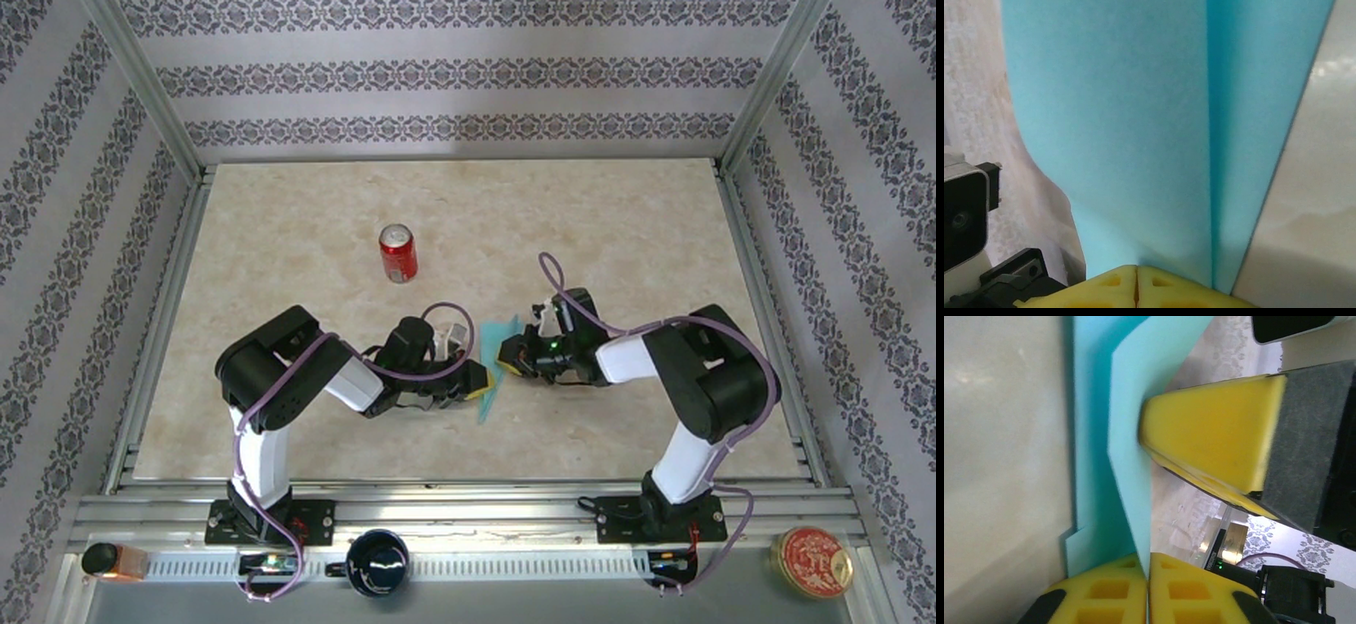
### Which is the more distant of pixel (1006, 297) and the paper seen at (1121, 83)?
Pixel (1006, 297) is the farther one.

### Is distance camera to pixel (1212, 94) smaller than 3.5in? Return a boolean.
True

### What depth does the camera see pixel (1272, 239) at?
The camera is 2.3in from pixel (1272, 239).

### Find the real distance, not the image one, between the paper seen at (1121, 83) and pixel (1212, 94).
It comes to 0.8in.

